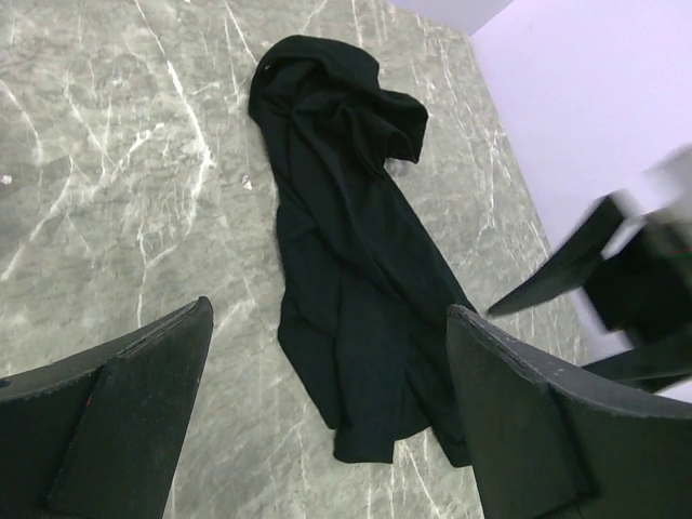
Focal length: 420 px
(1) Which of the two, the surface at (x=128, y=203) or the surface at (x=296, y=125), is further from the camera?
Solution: The surface at (x=296, y=125) is deeper.
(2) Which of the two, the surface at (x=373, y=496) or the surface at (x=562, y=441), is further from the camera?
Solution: The surface at (x=373, y=496) is deeper.
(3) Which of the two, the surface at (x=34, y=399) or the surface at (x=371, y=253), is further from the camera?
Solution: The surface at (x=371, y=253) is deeper.
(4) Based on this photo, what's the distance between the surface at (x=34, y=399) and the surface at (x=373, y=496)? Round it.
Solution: Just about 0.37 metres.
